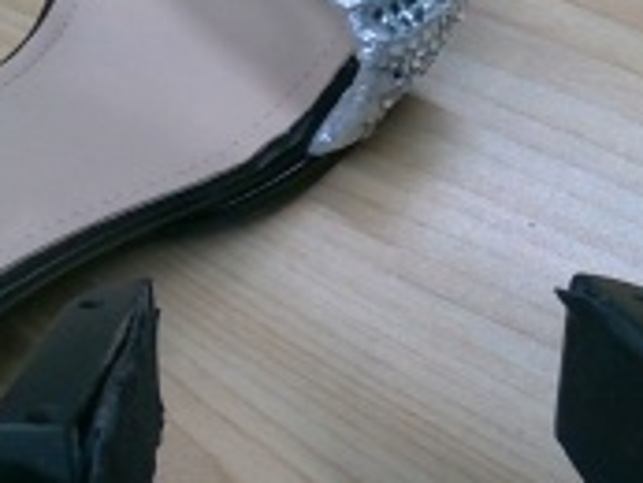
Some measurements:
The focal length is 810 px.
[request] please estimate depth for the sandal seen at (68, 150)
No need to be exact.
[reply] Approximately 6 inches
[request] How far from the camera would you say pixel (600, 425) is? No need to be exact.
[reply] Approximately 4 inches
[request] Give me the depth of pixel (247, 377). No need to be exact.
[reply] Approximately 6 inches
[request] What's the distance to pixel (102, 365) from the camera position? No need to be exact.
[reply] Approximately 3 inches
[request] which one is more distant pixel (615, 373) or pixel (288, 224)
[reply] Pixel (288, 224)
